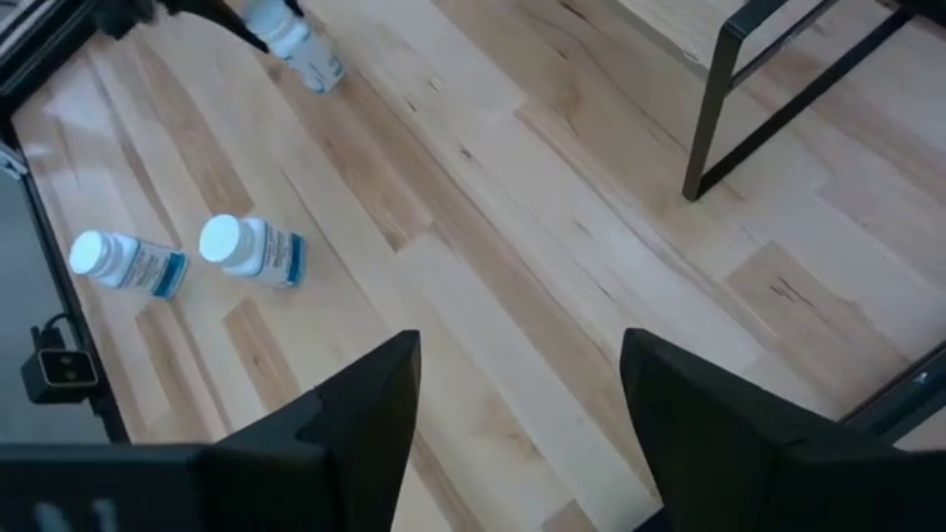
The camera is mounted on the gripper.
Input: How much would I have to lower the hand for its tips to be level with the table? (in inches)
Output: 9.9 inches
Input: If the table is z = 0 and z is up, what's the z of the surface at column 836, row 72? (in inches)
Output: 0.0 inches
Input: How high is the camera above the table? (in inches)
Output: 14.1 inches
